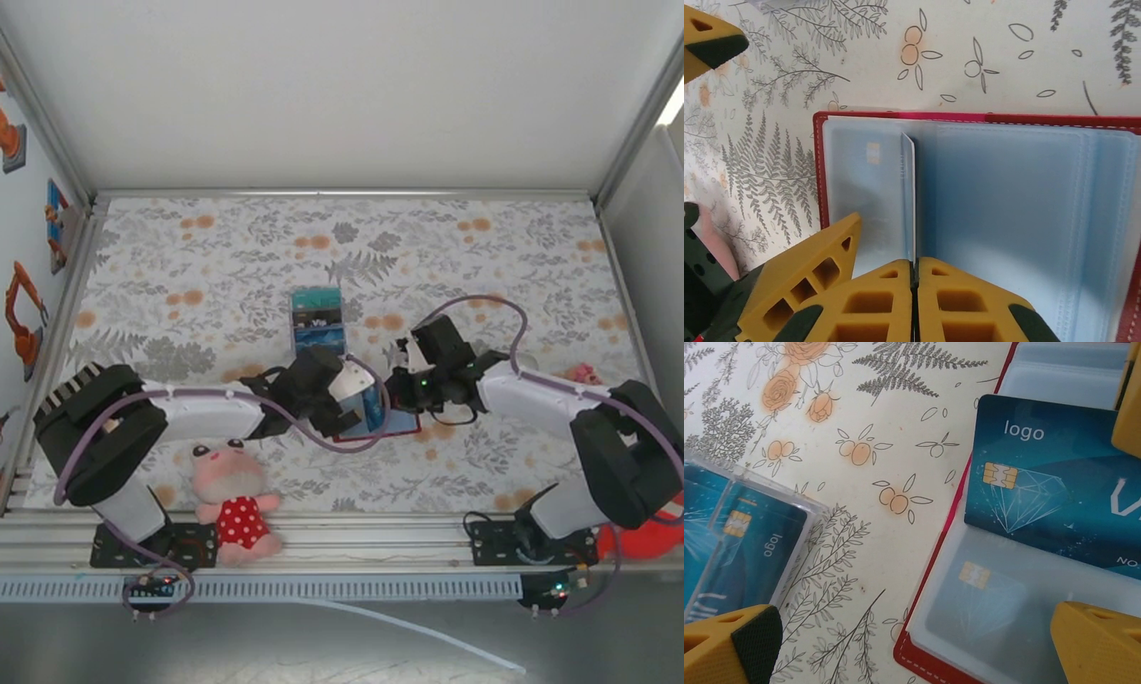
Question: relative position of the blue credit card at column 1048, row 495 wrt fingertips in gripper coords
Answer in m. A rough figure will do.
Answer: right by 0.04m, then up by 0.04m, then forward by 0.02m

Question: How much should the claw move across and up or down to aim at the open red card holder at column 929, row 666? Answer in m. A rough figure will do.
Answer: right by 0.01m, then down by 0.03m

